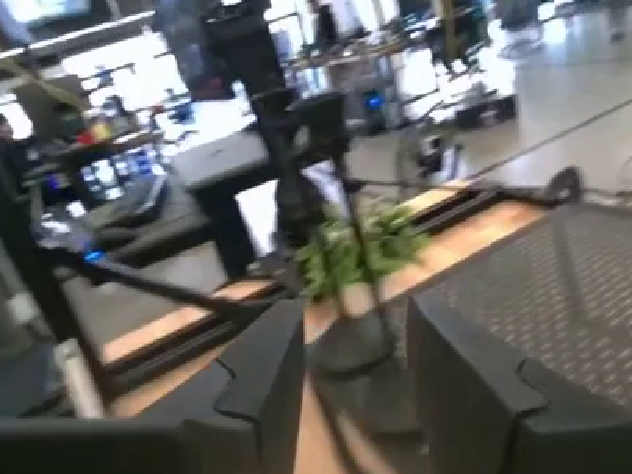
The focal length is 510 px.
pixel [17, 199] depth estimate = 0.594 m
distance camera to pixel [481, 150] = 3.731 m
viewer distance to pixel [323, 443] = 0.504 m
range to pixel [424, 41] = 4.577 m
pixel [504, 100] z-depth = 4.260 m
